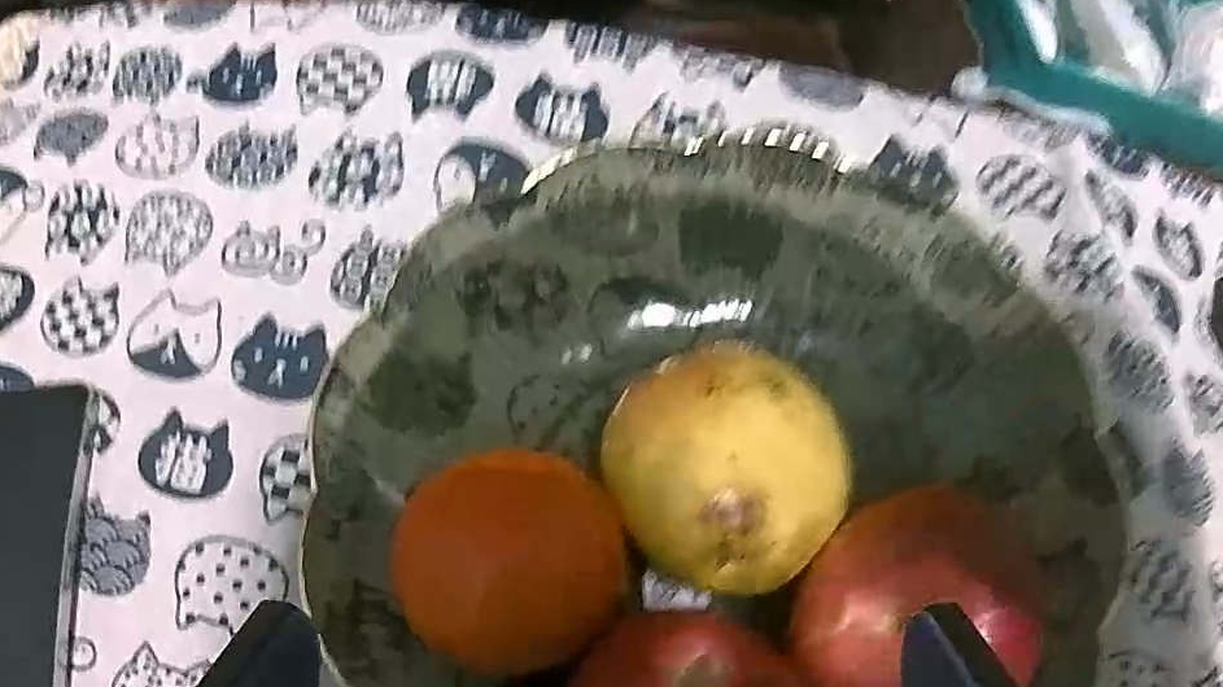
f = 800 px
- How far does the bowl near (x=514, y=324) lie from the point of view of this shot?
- It's roughly 29cm from the lens.
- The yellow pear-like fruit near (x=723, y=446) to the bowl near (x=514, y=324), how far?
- Approximately 12cm.
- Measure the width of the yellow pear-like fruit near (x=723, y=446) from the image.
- Around 6cm, I'd say.
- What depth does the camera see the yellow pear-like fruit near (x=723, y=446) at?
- Its depth is about 20cm.
